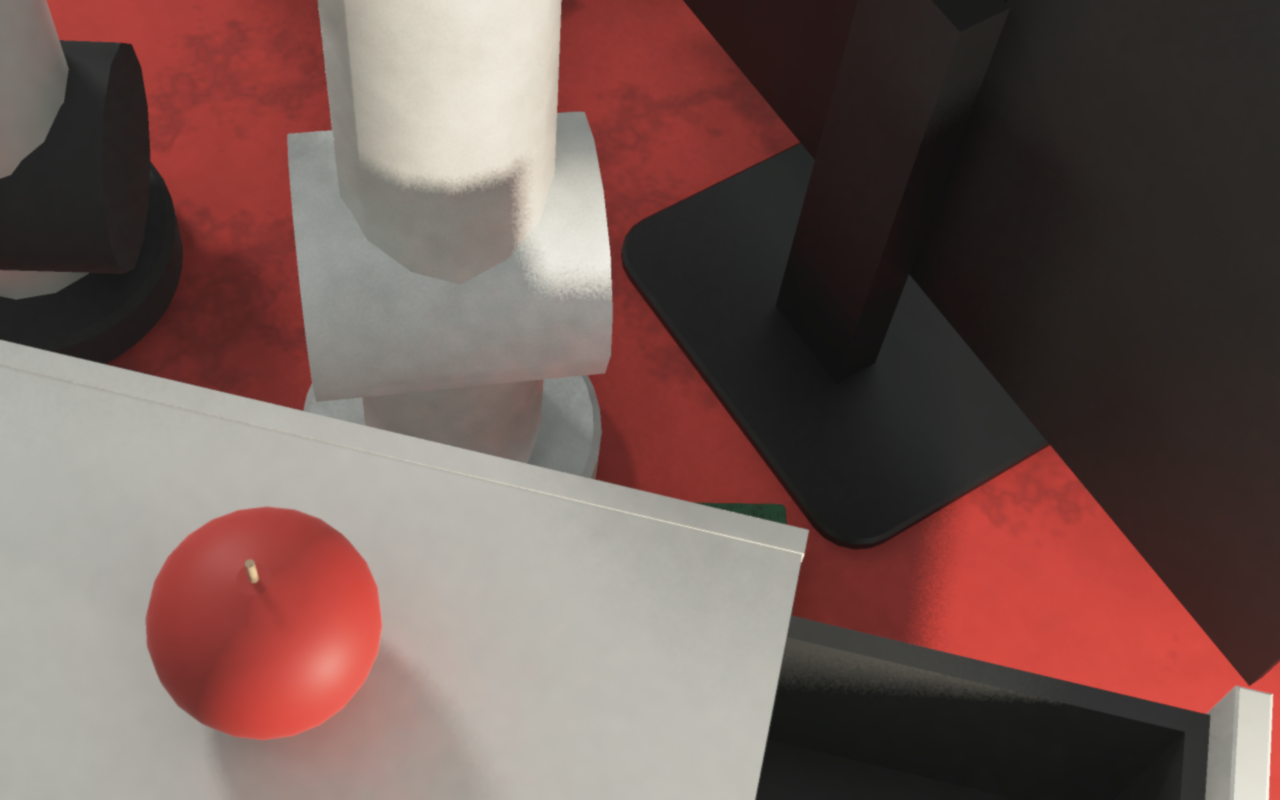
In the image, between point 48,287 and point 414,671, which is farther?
point 48,287

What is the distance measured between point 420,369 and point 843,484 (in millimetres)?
267

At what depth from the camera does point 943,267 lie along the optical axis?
0.82m

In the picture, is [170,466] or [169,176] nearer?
[170,466]

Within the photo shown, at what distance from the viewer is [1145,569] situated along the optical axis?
2.919 feet

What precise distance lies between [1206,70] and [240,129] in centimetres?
55.2

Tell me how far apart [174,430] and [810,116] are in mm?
404

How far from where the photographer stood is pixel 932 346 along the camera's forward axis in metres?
0.93

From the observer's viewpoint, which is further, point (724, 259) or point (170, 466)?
point (724, 259)

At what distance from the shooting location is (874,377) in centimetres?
92.1

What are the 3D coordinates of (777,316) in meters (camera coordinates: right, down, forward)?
(0.072, -0.044, 0.934)

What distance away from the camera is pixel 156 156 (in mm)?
965

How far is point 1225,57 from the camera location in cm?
60.4

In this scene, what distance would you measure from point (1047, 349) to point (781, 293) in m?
0.18

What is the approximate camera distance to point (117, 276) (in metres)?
0.89

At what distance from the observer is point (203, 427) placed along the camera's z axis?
0.57 m

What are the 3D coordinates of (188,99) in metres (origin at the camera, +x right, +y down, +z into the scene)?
(-0.249, -0.166, 0.986)
